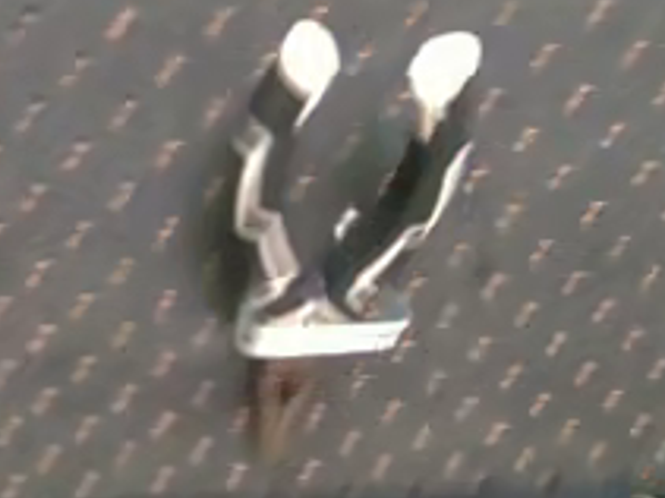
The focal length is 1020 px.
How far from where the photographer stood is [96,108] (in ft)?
0.89

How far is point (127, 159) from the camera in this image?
0.923 ft

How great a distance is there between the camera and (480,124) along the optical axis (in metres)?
0.30

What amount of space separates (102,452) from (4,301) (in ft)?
0.23

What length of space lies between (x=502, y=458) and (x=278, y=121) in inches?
6.53

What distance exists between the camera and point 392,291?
1.077ft

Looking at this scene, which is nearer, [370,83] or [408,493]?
[370,83]

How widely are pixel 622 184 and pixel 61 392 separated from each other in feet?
0.60

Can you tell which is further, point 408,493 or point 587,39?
point 408,493

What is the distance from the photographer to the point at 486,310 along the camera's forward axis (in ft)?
1.13

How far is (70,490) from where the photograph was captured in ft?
1.14

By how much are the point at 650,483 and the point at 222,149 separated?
8.48 inches

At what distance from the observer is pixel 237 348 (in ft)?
1.08

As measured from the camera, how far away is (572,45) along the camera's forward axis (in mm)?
296

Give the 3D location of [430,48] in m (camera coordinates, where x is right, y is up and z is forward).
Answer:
(0.025, 0.054, 0.285)

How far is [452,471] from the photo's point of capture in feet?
1.25

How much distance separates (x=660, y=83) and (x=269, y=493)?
0.603 feet

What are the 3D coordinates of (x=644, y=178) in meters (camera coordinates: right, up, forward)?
(0.089, 0.021, 0.327)

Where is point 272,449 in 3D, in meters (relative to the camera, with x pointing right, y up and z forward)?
(-0.022, -0.068, 0.357)

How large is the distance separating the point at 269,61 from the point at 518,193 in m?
0.09
